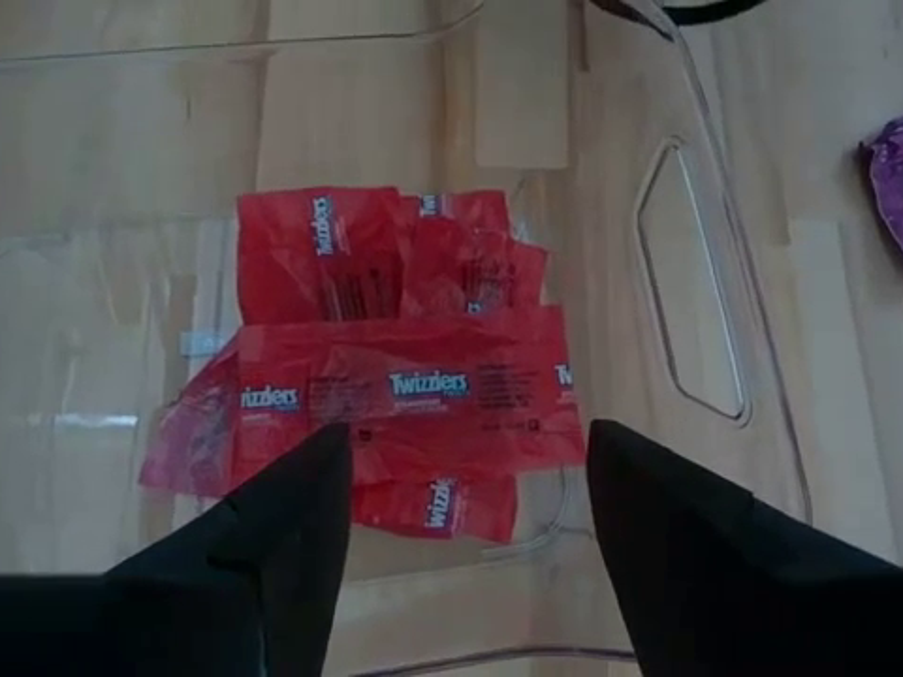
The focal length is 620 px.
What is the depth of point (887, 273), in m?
0.262
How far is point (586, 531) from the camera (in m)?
0.228
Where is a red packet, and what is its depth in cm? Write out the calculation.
Location: (320, 234)
Opposite edges: (239, 255), (401, 255)
Apparent size = 401 − 239 = 162 px
True size ≈ 5.9 cm
Distance from the camera = focal length × true size / apparent size = 620 × 5.9 / 162 = 22.6 cm
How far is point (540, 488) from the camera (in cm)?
23.0
